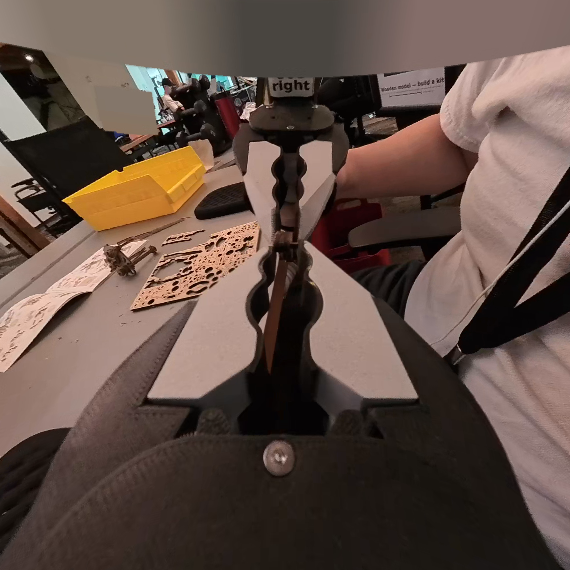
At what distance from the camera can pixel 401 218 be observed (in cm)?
51.9

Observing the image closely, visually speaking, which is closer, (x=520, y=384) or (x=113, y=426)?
(x=113, y=426)

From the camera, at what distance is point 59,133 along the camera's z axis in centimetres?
107.5

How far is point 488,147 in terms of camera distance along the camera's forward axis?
20.5cm

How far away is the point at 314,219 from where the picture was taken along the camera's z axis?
0.17m

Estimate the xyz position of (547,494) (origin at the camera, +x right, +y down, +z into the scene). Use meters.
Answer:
(0.152, 0.120, 0.159)

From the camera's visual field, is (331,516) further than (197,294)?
No

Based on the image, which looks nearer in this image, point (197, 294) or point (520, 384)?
point (520, 384)

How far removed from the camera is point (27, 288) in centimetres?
56.9

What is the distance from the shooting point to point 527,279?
14.6 cm

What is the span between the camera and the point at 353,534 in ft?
0.14

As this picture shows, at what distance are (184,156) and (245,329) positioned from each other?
0.80 meters

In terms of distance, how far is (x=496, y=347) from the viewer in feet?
0.59

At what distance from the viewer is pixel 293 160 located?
0.23m

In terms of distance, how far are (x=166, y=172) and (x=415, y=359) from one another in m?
0.87

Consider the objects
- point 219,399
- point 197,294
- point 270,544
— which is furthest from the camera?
point 197,294

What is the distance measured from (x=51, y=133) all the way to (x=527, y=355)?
1.53 metres

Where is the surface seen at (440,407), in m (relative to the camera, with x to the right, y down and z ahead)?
(0.036, 0.028, 0.063)

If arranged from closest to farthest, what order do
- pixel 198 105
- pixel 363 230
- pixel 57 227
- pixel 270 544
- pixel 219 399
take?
1. pixel 270 544
2. pixel 219 399
3. pixel 363 230
4. pixel 198 105
5. pixel 57 227

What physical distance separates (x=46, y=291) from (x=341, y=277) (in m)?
0.63

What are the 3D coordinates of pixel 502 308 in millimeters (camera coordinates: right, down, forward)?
(132, 14, 161)

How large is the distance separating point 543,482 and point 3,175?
6150mm

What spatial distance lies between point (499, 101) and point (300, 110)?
0.482 ft
